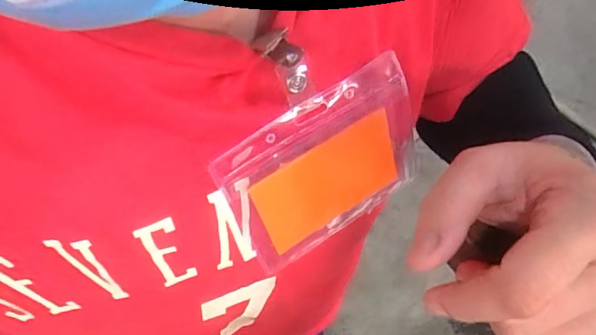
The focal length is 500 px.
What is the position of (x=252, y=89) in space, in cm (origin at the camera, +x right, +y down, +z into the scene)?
(-1.9, -3.3, 21.2)

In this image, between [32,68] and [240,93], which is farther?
[240,93]

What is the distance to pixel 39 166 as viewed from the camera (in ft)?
0.60

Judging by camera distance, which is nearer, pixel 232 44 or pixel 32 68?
pixel 32 68

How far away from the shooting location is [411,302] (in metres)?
1.41

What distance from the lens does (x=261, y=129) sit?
0.687ft

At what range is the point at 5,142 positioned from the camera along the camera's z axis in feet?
0.58

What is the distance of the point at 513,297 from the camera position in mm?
170

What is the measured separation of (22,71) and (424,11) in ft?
0.62

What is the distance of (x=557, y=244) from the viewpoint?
0.17m

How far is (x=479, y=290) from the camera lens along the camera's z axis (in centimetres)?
18.1

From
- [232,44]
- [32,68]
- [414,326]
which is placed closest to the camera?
[32,68]

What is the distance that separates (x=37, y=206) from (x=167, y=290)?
0.08m

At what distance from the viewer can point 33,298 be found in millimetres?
229

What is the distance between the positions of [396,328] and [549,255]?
4.244 ft

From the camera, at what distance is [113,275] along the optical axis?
0.727ft

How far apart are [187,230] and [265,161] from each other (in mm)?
45

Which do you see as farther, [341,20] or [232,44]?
[341,20]

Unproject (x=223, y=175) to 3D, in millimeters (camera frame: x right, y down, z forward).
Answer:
(-32, 3, 212)

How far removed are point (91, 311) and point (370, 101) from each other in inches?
6.64

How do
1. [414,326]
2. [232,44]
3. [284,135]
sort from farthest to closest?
[414,326]
[284,135]
[232,44]

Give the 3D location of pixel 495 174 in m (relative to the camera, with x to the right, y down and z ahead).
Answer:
(0.081, 0.003, 0.203)

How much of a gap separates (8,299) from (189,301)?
0.08 m
